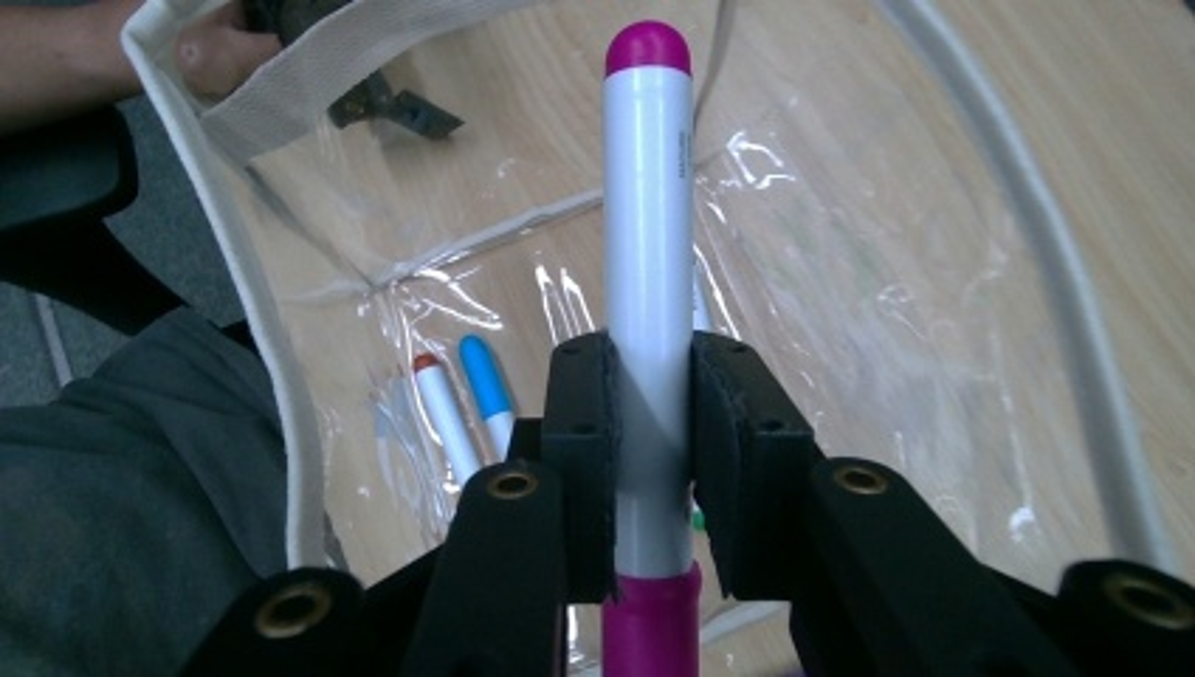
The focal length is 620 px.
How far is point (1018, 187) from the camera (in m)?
0.136
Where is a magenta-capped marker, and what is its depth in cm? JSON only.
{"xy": [649, 43], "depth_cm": 10.5}
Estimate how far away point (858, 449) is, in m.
0.327
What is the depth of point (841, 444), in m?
0.328
